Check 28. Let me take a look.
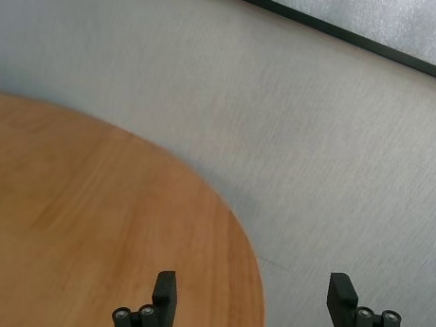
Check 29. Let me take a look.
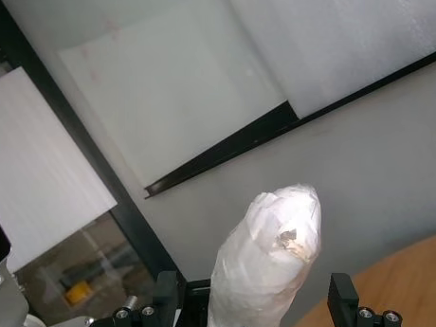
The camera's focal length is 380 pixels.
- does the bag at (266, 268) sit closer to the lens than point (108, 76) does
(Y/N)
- Y.
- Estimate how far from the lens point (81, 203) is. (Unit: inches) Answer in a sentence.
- Along the camera's viewing axis, point (81, 203) is 83.7 in out.
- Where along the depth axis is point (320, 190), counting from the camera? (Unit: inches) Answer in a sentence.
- Point (320, 190) sits 32.8 in from the camera.
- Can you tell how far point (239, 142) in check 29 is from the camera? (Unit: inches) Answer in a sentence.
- In camera coordinates, point (239, 142) in check 29 has a depth of 38.7 in.
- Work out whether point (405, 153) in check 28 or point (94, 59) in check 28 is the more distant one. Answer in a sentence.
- Ranking point (405, 153) in check 28 and point (94, 59) in check 28 by depth, the farther comes out as point (94, 59) in check 28.
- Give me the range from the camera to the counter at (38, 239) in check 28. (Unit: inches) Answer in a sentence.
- The range from the camera to the counter at (38, 239) in check 28 is 13.5 in.
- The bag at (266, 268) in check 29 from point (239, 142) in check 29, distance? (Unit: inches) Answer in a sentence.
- The real-world distance between the bag at (266, 268) in check 29 and point (239, 142) in check 29 is approximately 32.4 in.
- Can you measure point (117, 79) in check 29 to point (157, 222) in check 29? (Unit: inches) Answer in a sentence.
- The actual distance between point (117, 79) in check 29 and point (157, 222) in check 29 is close to 39.0 in.
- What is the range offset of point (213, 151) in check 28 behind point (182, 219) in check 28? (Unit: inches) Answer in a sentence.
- Measured from the camera, point (213, 151) in check 28 sits behind point (182, 219) in check 28 by 5.3 in.
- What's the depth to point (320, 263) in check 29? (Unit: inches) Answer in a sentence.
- The distance between the camera and point (320, 263) in check 29 comes out to 39.3 in.
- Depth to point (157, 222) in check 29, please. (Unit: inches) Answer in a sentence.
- The distance between the camera and point (157, 222) in check 29 comes out to 85.8 in.
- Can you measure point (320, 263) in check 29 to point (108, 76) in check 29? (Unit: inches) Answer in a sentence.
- From point (320, 263) in check 29 to point (108, 76) in check 29 it is 41.8 in.
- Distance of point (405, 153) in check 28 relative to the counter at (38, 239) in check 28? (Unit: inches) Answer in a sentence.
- Taking depth into account, the counter at (38, 239) in check 28 and point (405, 153) in check 28 are 17.7 in apart.
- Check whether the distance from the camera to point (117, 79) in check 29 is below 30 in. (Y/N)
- N.
